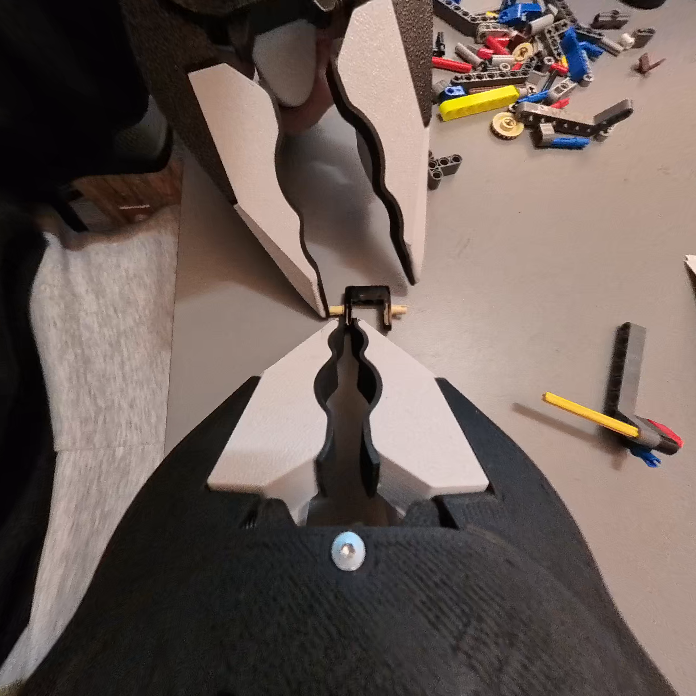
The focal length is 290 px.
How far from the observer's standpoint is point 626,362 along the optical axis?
0.482 ft

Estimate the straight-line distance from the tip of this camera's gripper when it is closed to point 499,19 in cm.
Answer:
25.6

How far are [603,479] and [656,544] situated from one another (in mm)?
32

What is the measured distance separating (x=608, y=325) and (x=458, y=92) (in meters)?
0.175

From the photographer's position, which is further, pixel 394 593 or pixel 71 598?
pixel 71 598

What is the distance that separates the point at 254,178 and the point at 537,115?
196 mm

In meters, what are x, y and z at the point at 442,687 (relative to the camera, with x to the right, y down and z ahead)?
(0.012, 0.043, 0.037)

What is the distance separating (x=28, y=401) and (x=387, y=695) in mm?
224

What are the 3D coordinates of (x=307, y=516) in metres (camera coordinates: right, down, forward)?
(-0.018, 0.075, 0.131)

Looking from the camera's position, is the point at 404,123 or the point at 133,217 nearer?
the point at 404,123

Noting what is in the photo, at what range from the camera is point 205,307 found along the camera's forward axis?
0.156 meters

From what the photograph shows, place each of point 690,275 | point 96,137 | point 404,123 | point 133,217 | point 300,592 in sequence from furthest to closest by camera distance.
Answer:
point 133,217, point 96,137, point 690,275, point 404,123, point 300,592

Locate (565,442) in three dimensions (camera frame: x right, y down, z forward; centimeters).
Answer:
(10.6, 4.6, 14.3)

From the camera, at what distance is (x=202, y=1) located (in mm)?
89

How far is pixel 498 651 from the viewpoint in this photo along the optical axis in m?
0.040

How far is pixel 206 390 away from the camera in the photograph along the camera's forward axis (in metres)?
0.145

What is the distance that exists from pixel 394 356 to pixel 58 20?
23.9 cm

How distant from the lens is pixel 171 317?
0.706 feet

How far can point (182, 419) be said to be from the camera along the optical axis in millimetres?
140

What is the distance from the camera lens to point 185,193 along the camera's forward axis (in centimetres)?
17.4

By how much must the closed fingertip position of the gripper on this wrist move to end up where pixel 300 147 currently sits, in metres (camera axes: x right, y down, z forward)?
(-0.030, -0.114, 0.035)

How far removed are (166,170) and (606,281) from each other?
89.4 centimetres

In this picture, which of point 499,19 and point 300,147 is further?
point 499,19

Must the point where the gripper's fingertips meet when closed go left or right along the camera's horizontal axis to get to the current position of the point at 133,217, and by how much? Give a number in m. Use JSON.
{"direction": "left", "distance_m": 0.585}

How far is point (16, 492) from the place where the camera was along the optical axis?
14.6 cm

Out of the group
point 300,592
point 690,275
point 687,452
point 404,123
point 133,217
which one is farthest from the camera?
point 133,217

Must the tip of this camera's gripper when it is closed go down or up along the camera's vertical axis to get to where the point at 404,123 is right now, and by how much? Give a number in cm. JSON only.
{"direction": "up", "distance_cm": 7.3}
